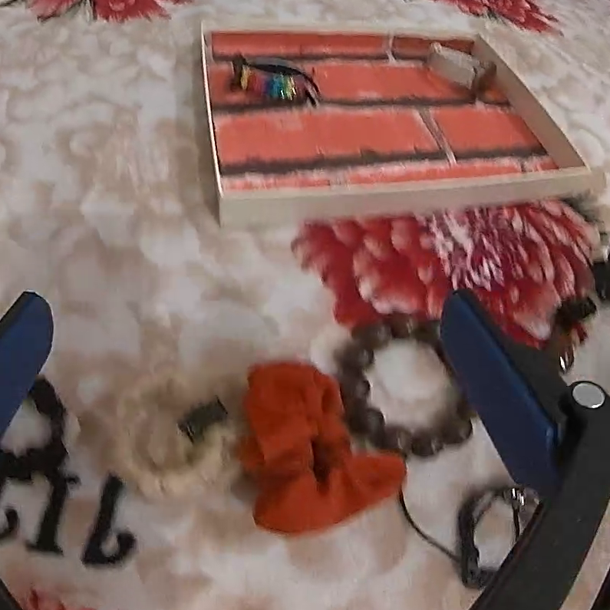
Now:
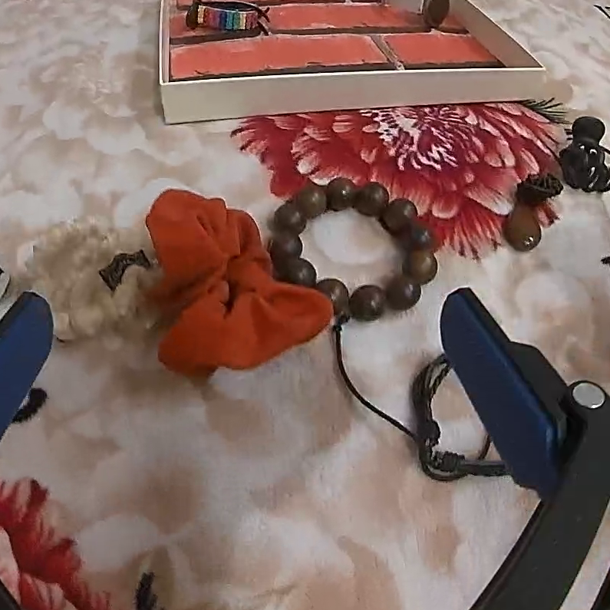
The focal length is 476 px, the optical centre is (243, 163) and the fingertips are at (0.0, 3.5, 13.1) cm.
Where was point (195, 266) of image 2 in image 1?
[289, 447]
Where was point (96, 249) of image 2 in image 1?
[173, 403]
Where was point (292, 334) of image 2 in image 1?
[370, 499]
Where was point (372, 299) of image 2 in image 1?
[432, 443]
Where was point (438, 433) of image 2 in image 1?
[477, 555]
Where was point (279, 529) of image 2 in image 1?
out of view
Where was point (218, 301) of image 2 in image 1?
[310, 476]
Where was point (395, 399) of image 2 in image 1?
[444, 526]
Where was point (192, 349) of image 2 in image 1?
[287, 522]
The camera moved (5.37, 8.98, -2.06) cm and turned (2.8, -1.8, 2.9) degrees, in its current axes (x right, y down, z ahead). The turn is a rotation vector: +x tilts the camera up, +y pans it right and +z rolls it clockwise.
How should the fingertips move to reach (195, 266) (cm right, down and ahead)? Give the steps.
In image 1: (289, 447)
Lens distortion: too large to triangulate
Depth by eye ≈ 19.7 cm
Right of the camera = (x - centre x) * depth / focal length = (195 - 243) * 19.7 / 476 = -2.0 cm
Down from the camera = (y - centre y) * depth / focal length = (266 - 163) * 19.7 / 476 = 4.3 cm
Offset = (right, down, depth) - fingertips = (-2.0, 4.3, 19.7) - (0.0, 3.5, 13.1) = (-2.0, 0.8, 6.6) cm
Between the fingers? no
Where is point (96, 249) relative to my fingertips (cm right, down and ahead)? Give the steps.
In image 1: (173, 403)
Lens distortion: too large to triangulate
Depth by eye ≈ 23.5 cm
Right of the camera ≈ -7.6 cm
Down from the camera ≈ 4.5 cm
Offset = (right, down, depth) - fingertips = (-7.6, 4.5, 23.5) - (0.0, 3.5, 13.1) = (-7.6, 1.0, 10.4) cm
Between the fingers? no
